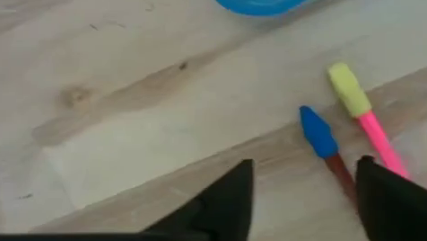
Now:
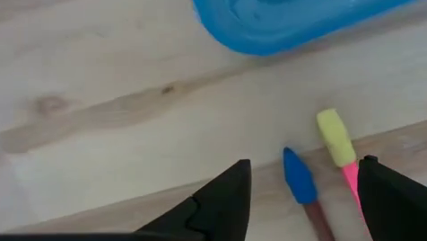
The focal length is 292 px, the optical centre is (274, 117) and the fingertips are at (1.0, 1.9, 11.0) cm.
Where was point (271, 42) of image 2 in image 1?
[275, 5]
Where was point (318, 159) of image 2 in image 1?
[335, 112]
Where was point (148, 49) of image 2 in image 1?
[162, 29]
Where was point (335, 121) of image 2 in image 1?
[347, 75]
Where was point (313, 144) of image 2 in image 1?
[328, 98]
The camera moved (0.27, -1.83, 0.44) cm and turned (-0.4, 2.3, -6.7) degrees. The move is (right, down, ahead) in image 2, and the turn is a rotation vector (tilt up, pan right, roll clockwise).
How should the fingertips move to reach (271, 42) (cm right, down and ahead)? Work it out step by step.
In image 1: (275, 5)
Lens distortion: small
Corrected for the turn = (275, 5) rotated by (0.4, -2.3, 6.7) degrees = (277, 3)
Parallax in y = 3 − 42 = -39 px
Pixels from centre = 3 − 117 = -114 px
Depth = (focal length × move down − pixels from centre × move ahead) ÷ parallax = (292 × (-1.83) − (-114) × 0.44) ÷ (-39) = (-534.36 − (-50.16)) ÷ (-39) = -484.2 ÷ (-39) = 12.4 cm
Right of the camera = (x − centre x) × depth ÷ focal length = (271 − 274) × 12.4 ÷ 292 = -0.1 cm
Down from the camera = (y − centre y) × depth ÷ focal length = (42 − 117) × 12.4 ÷ 292 = -3.2 cm
Offset = (right, down, depth) − fingertips = (-0.1, -3.2, 12.4) − (1.0, 1.9, 11.0) = (-1.1, -5.1, 1.4) cm
Would the fingertips close on that exact spot? no
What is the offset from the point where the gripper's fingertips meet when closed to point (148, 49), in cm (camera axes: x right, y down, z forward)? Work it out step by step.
In image 1: (162, 29)
Lens distortion: small
Corrected for the turn = (162, 29) rotated by (0.4, -2.3, 6.7) degrees = (160, 12)
Parallax in y = 12 − 49 = -37 px
Pixels from centre = 12 − 117 = -105 px
Depth = (focal length × move down − pixels from centre × move ahead) ÷ parallax = (292 × (-1.83) − (-105) × 0.44) ÷ (-37) = (-534.36 − (-46.2)) ÷ (-37) = -488.16 ÷ (-37) = 13.2 cm
Right of the camera = (x − centre x) × depth ÷ focal length = (148 − 274) × 13.2 ÷ 292 = -5.7 cm
Down from the camera = (y − centre y) × depth ÷ focal length = (49 − 117) × 13.2 ÷ 292 = -3.1 cm
Offset = (right, down, depth) − fingertips = (-5.7, -3.1, 13.2) − (1.0, 1.9, 11.0) = (-6.7, -5.0, 2.2) cm
Would the fingertips close on that exact spot? no
